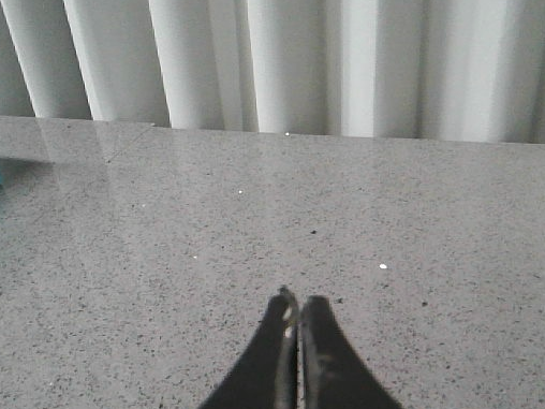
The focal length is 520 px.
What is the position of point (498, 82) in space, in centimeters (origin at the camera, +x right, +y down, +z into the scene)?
(24.6, -13.3, 56.1)

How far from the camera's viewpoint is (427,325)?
13.89 inches

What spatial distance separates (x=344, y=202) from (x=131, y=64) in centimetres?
38.5

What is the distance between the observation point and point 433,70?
604mm

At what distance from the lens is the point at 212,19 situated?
26.15 inches

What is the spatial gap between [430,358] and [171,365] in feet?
0.540

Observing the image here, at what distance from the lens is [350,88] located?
62.9cm

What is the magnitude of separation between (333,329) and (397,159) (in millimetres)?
497

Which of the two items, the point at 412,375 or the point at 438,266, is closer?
the point at 412,375

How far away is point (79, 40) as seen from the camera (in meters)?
0.701

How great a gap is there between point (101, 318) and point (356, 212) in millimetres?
234

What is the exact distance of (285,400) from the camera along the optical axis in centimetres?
7.8

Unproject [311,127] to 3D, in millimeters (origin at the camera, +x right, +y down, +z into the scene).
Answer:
(52, -103, 694)

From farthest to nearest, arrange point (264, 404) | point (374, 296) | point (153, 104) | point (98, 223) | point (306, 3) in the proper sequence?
point (153, 104), point (306, 3), point (98, 223), point (374, 296), point (264, 404)

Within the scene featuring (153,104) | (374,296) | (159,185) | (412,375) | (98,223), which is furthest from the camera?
(153,104)

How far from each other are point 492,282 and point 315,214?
0.166 meters

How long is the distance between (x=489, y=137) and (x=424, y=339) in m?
0.335

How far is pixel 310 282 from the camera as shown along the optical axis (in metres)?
0.401

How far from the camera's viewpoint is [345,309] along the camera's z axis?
1.225 ft

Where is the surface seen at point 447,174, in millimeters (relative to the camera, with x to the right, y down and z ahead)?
(180, -31, 532)

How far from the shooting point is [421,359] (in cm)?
32.9

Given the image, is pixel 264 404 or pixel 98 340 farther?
pixel 98 340

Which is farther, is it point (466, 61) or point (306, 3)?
point (306, 3)
